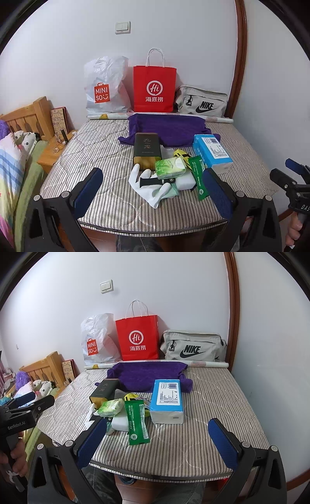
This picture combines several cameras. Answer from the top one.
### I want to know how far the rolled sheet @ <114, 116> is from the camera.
~59.5 cm

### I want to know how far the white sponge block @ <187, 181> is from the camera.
~28.7 cm

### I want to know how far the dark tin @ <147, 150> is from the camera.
~33.4 cm

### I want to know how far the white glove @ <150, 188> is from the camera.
~27.5 cm

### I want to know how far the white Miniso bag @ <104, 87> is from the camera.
~52.3 cm

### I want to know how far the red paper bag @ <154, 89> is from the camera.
~60.5 cm

